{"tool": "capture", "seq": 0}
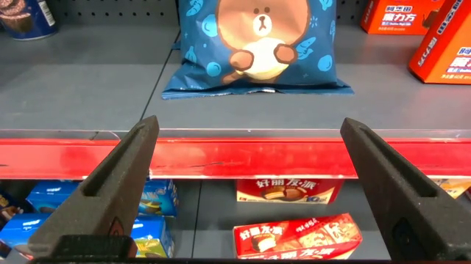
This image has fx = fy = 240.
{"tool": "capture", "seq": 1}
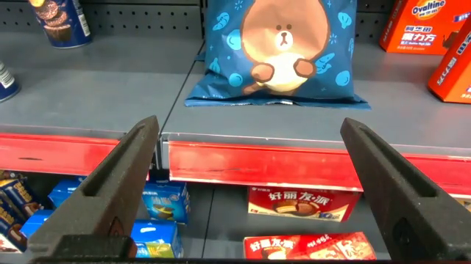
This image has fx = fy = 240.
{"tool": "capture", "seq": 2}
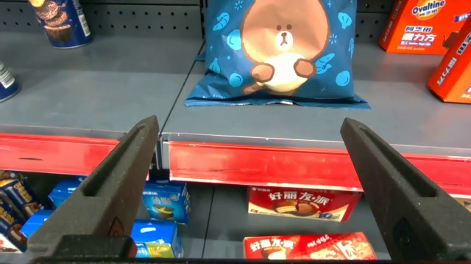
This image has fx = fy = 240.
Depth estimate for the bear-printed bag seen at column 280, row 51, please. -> About 23.9 cm
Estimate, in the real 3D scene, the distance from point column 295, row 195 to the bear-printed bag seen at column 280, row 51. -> About 41.1 cm
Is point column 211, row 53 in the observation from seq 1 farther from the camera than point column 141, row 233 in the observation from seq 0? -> No
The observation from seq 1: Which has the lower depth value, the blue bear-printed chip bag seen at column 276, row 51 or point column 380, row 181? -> Point column 380, row 181
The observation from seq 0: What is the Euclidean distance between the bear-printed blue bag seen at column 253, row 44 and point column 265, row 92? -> About 6.5 cm
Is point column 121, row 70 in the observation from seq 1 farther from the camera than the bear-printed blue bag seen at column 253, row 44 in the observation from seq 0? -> Yes
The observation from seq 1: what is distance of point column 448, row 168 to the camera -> About 22.2 cm
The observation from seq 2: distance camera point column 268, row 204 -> About 59.2 cm
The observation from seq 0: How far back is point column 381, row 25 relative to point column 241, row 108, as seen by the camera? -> About 15.6 cm
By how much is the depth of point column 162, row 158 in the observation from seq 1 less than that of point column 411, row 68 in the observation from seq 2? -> 12.6 cm
